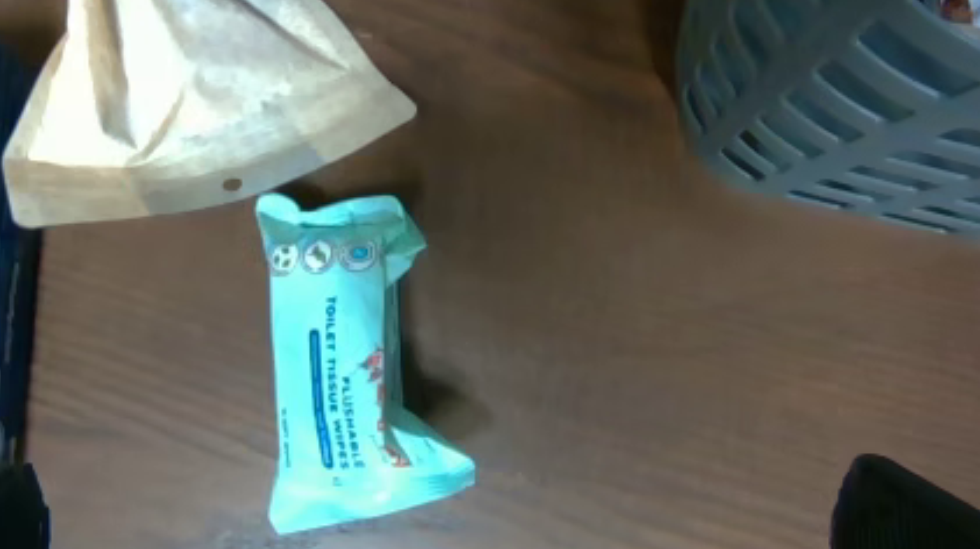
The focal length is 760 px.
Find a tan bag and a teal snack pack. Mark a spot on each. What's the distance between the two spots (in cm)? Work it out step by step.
Tan bag: at (212, 89), depth ≈ 30.3 cm
Teal snack pack: at (368, 464), depth ≈ 26.0 cm
Gap across the image ≈ 15.2 cm
Depth gap = 30.3 - 26.0 = 4.3 cm
Distance = sqrt(gap across the image^2 + depth gap^2) = sqrt(15.2^2 + 4.3^2) = 15.8 cm
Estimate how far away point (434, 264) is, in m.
0.318
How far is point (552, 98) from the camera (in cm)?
32.7
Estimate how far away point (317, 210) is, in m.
0.295
